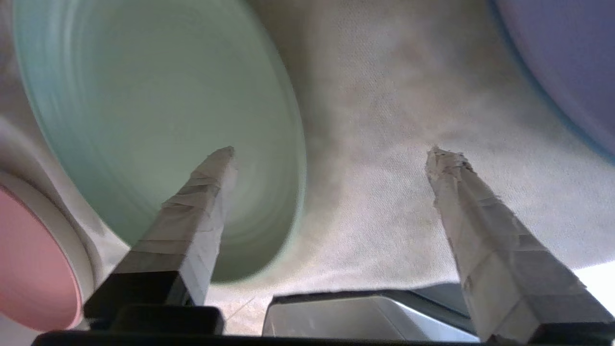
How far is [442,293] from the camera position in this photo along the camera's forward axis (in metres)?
0.46

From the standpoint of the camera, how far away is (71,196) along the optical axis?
26.9cm

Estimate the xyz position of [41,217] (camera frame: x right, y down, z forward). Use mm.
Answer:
(-247, 42, 280)

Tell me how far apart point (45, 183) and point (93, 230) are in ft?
0.24

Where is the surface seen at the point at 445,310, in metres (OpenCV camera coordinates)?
(0.194, 0.196, 0.436)

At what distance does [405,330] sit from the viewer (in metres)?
0.44

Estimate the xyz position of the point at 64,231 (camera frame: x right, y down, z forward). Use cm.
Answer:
(-23.8, 5.8, 29.7)

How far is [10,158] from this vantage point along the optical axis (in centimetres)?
28.9

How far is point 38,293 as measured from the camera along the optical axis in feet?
1.19

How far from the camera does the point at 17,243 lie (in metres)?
0.34

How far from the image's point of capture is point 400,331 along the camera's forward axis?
1.474 ft

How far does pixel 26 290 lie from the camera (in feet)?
1.19

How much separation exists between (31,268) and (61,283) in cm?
4.1

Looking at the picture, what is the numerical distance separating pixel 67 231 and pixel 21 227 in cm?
7.1

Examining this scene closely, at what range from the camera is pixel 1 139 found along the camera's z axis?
284 millimetres
